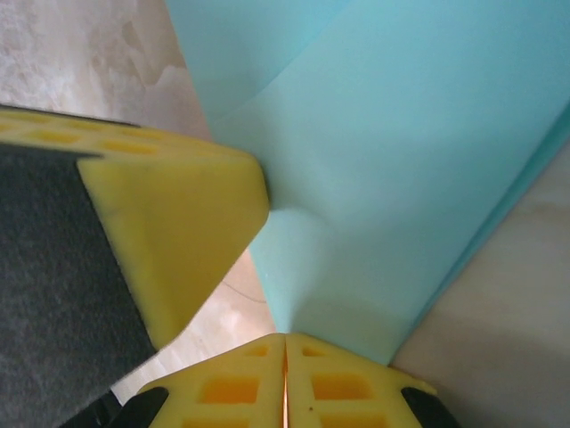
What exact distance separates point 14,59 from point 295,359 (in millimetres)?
279

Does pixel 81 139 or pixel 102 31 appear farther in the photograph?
pixel 102 31

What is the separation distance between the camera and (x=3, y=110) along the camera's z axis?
0.239 feet

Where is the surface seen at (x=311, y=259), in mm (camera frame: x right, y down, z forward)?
(6, 9, 78)

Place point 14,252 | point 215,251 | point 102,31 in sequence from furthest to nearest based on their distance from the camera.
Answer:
point 102,31, point 215,251, point 14,252

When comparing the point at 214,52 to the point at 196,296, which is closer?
the point at 196,296

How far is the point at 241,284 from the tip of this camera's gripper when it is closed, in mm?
23

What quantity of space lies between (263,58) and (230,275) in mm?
62

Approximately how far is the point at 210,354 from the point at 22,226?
0.104 meters

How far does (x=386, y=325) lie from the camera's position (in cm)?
6.8

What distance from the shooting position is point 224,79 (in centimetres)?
8.2

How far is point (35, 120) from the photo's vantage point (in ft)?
0.225

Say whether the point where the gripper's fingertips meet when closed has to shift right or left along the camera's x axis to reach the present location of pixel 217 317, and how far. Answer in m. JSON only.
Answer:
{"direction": "left", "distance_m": 0.024}

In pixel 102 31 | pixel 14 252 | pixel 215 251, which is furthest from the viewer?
pixel 102 31

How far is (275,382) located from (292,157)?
44 mm

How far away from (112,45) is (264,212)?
0.296ft

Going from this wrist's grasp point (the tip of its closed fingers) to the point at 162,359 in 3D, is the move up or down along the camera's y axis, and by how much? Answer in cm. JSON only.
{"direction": "down", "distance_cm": 3.8}

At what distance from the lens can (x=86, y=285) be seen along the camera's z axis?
0.045 meters

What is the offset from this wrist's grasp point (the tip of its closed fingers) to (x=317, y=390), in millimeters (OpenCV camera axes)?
(6, 0, -23)

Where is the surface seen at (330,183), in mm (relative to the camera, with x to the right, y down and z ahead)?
(9, -7, 68)

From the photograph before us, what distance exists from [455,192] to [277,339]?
0.176ft

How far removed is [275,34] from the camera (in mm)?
68

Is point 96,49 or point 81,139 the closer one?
point 81,139

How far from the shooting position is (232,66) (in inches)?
3.13

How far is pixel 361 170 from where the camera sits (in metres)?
0.063

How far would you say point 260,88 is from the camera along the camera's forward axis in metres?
0.075

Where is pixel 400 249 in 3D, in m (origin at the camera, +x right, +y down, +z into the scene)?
(0.020, 0.006, 0.062)
